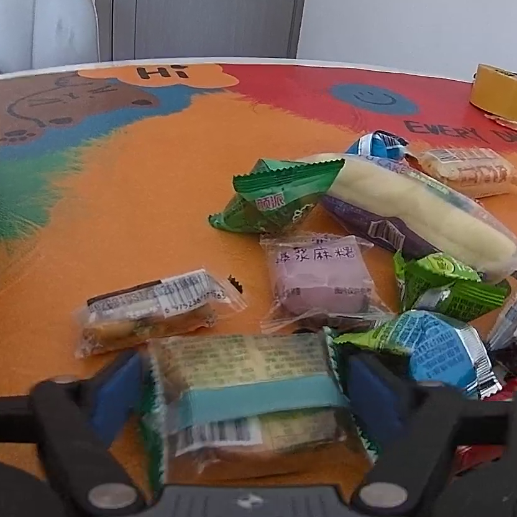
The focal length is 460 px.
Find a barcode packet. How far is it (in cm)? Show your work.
Location: (157, 313)
Endpoints: (79, 331), (237, 289)
Apparent size = sqrt((237 - 79)^2 + (331 - 289)^2) = 163 px
True size: about 6.0 cm
Distance from the camera = focal length * true size / apparent size = 460 * 6.0 / 163 = 16.9 cm
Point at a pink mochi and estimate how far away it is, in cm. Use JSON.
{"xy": [319, 279], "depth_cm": 17.5}
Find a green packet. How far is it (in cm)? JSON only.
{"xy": [281, 195], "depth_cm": 20.1}
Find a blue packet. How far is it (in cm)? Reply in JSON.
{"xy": [437, 350], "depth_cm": 14.1}
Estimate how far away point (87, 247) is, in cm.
21.0
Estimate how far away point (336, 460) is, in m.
0.131
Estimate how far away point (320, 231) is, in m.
0.235
